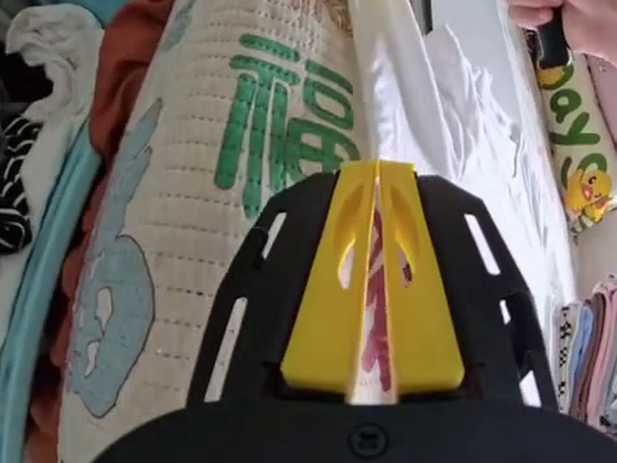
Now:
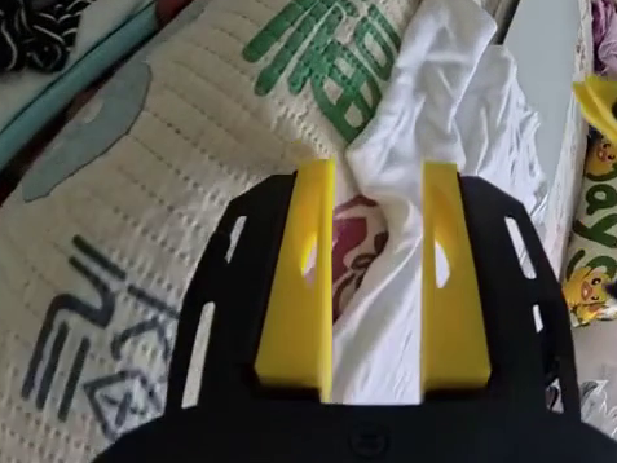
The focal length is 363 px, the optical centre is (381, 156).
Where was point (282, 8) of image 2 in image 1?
[228, 114]
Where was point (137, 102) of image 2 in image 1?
[144, 283]
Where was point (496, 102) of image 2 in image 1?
[457, 83]
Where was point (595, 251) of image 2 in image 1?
[580, 153]
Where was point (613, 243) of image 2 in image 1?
[594, 139]
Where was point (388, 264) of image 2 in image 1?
hidden
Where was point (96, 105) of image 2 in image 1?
[104, 297]
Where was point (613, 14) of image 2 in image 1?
out of view
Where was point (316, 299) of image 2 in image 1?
moved
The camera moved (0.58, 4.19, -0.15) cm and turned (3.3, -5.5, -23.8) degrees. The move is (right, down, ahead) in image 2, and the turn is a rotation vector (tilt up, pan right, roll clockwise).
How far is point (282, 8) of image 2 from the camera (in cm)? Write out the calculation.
In image 1: (228, 114)
Lens distortion: too large to triangulate
Depth by eye ≈ 17.8 cm
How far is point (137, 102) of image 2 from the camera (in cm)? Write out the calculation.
In image 1: (144, 283)
Lens distortion: too large to triangulate
Depth by eye ≈ 13.6 cm
